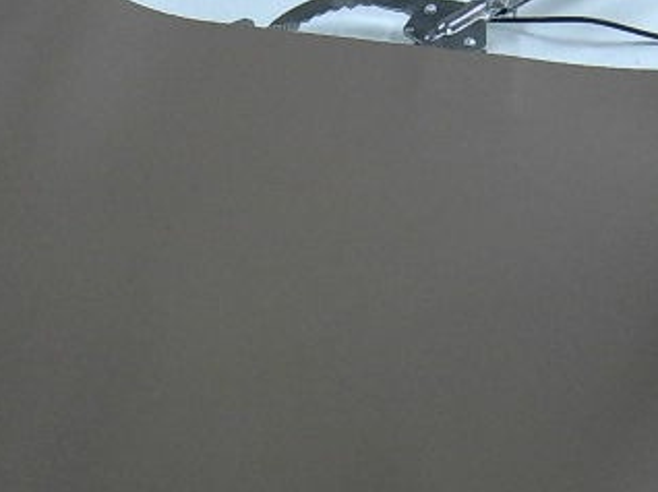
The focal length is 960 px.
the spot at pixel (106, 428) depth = 0.307 m
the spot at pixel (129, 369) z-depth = 0.321 m
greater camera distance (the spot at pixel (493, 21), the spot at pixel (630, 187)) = the spot at pixel (493, 21)
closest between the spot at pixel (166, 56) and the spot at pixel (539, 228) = the spot at pixel (539, 228)
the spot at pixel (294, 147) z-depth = 0.384 m
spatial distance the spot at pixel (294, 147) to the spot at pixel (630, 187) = 0.131 m
